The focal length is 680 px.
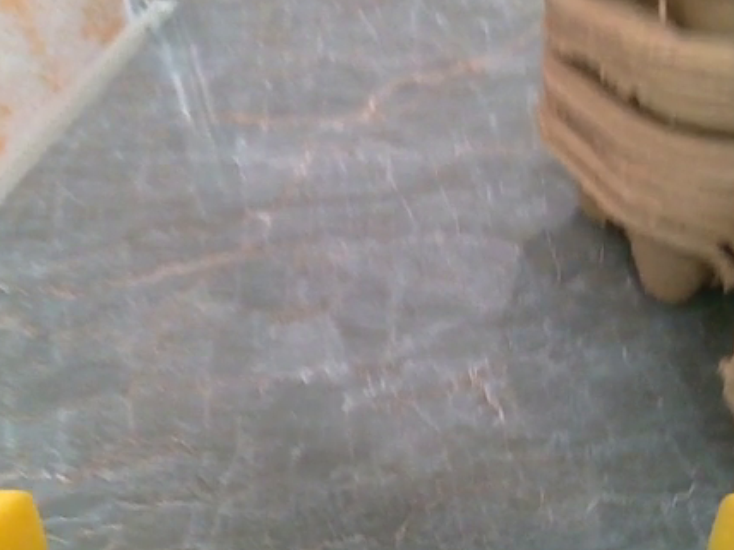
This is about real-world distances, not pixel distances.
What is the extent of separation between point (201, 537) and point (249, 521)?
0.047 feet

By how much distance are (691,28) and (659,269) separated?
0.272 feet

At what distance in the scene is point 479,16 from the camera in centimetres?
37.2

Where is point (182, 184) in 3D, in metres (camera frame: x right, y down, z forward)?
(-0.081, -0.040, 0.296)

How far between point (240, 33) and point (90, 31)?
0.144m

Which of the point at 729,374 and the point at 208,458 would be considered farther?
the point at 208,458

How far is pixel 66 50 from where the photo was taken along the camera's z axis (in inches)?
17.30

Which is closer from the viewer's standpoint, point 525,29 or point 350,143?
point 350,143

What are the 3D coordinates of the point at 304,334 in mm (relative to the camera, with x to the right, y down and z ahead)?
(-22, 21, 237)

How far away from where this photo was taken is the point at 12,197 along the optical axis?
300 millimetres

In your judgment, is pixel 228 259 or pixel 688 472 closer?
pixel 688 472

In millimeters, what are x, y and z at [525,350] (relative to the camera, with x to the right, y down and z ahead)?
(53, 25, 226)

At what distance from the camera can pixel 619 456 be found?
0.199 metres

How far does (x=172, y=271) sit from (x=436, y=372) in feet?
0.366

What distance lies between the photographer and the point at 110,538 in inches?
7.63

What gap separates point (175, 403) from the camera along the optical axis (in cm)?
22.3

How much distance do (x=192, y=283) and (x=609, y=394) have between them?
154 mm

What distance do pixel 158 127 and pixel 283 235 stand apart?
4.10 inches

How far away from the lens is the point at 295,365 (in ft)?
0.752

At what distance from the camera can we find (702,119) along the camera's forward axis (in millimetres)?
166

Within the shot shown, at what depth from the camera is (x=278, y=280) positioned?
25.5 centimetres

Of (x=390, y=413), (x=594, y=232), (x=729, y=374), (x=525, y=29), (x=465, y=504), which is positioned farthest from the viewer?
(x=525, y=29)

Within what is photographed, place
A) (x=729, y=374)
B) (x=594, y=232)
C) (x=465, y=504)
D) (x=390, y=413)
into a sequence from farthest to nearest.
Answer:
1. (x=594, y=232)
2. (x=390, y=413)
3. (x=465, y=504)
4. (x=729, y=374)
